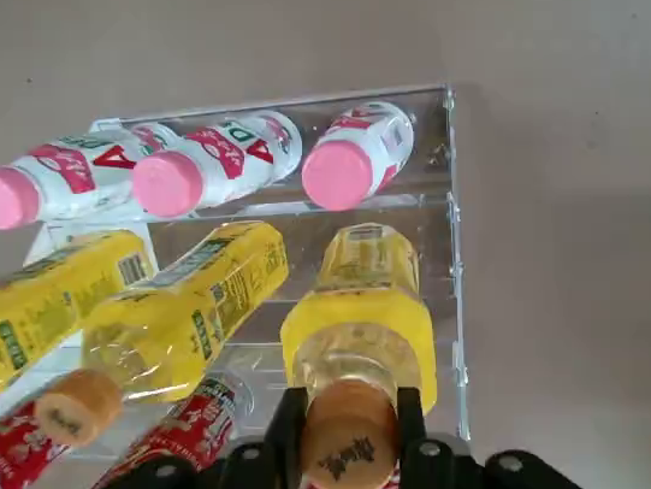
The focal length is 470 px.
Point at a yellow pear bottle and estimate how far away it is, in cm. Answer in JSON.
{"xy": [356, 339], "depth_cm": 16.4}
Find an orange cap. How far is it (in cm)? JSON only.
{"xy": [350, 429], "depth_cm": 13.1}
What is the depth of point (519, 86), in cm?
41.9
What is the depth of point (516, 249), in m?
0.47
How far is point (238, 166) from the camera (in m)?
0.33
